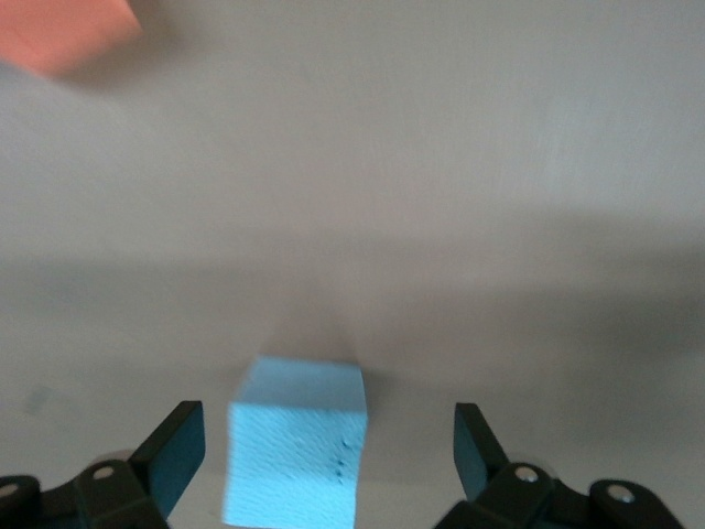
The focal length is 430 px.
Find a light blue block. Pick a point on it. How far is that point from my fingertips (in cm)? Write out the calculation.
Where the fingertips would meet: at (329, 430), depth: about 16.4 cm
Light blue block: at (295, 438), depth: about 18.3 cm
Forward = object depth - fingertip depth = 18.3 - 16.4 = 1.9 cm
Right of the fingertips: about -1.6 cm
Down from the fingertips: about 1.0 cm
Straight-line distance = sqrt(forward^2 + right^2 + down^2) = sqrt(1.9^2 + (-1.6)^2 + 1.0^2) = 2.7 cm
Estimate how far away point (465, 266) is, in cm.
24.0
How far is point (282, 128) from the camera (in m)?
0.226
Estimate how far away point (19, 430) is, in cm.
24.4
